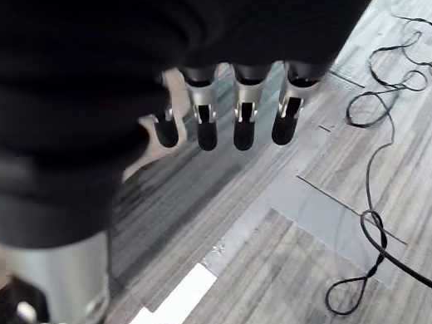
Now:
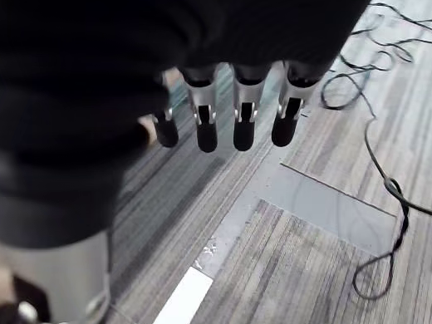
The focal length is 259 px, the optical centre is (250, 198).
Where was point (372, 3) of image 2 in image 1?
on the gripper
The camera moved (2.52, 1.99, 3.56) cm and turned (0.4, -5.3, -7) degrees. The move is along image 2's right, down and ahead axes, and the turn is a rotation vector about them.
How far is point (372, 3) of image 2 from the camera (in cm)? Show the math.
Same point in image 1: it moves with the camera, so can't triangulate
Depth by eye: about 5.3 cm
